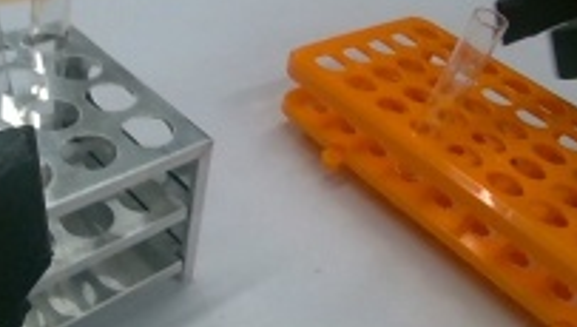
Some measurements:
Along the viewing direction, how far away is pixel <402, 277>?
About 29.0 cm.
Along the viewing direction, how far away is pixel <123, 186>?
About 20.0 cm.
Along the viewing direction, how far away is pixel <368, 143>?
About 32.4 cm.
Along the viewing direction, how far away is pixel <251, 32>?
About 44.4 cm.
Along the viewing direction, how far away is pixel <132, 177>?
About 20.0 cm.
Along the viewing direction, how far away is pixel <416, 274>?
About 29.3 cm.
